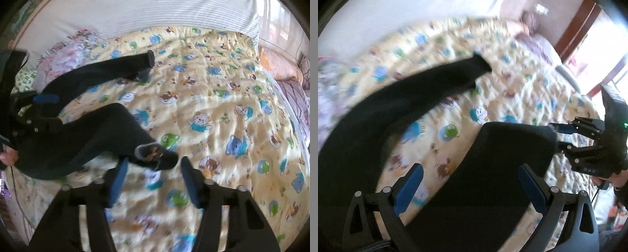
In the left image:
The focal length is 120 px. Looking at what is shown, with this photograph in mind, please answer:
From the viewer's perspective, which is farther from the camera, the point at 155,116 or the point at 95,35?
the point at 95,35

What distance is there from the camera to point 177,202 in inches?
4.57

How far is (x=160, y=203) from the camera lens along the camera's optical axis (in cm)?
11.9

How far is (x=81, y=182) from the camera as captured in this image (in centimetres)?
14.5

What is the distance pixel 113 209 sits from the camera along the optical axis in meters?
0.121

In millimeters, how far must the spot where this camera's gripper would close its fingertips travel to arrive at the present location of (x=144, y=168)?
27

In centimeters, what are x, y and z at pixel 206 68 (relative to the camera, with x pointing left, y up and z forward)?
(-11.3, 12.7, 21.4)

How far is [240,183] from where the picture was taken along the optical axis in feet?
0.357

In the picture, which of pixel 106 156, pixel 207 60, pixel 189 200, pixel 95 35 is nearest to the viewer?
pixel 189 200

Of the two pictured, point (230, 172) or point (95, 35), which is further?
point (95, 35)

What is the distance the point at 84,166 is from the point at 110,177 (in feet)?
0.372

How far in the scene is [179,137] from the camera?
0.155 metres

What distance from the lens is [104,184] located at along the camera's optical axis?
0.072 meters

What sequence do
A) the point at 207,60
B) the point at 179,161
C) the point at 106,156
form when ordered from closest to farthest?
the point at 179,161 → the point at 106,156 → the point at 207,60

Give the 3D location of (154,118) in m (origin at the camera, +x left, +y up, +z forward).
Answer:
(-0.001, 0.013, 0.176)

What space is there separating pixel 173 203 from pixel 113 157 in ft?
0.338

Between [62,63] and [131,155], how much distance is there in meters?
0.426

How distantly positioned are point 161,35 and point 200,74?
221 millimetres

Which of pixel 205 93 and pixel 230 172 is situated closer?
pixel 230 172

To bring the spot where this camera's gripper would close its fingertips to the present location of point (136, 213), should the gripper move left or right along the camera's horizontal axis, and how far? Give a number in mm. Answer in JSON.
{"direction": "left", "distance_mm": 22}

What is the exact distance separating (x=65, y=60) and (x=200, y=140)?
47.2cm

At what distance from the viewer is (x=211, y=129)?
14.8cm

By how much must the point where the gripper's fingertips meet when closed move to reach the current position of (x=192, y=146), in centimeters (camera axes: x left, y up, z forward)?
(-4.8, 1.2, 1.7)

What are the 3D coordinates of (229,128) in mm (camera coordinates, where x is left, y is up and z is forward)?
(-104, 0, 142)

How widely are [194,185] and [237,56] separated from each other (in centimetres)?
35.0

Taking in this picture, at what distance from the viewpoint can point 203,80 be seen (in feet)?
0.636

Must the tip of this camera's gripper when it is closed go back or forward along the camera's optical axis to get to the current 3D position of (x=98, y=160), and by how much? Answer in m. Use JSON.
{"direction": "forward", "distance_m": 0.033}
